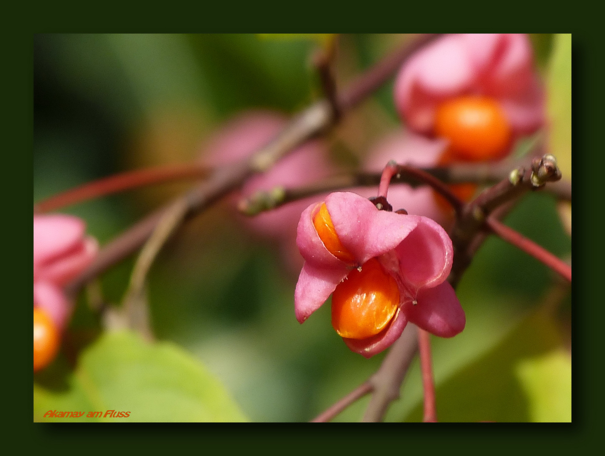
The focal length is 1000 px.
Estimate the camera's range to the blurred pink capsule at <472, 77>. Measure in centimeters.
About 11 cm.
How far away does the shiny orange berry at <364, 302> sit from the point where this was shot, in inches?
About 3 in.
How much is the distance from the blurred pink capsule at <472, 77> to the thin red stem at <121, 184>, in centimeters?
About 4 cm.
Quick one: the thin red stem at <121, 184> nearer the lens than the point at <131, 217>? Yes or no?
Yes.
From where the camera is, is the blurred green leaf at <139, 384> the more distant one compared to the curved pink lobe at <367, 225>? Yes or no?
Yes.
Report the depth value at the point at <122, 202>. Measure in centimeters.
About 14 cm.
